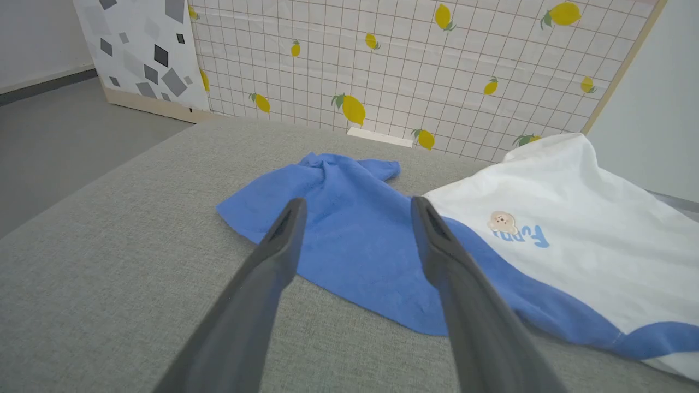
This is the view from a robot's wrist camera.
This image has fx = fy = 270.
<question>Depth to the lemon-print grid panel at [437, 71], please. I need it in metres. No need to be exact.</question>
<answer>I'd estimate 0.77 metres.</answer>
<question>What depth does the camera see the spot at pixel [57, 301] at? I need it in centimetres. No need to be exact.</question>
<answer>Maybe 17 centimetres.</answer>
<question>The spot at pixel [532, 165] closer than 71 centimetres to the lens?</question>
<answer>Yes</answer>
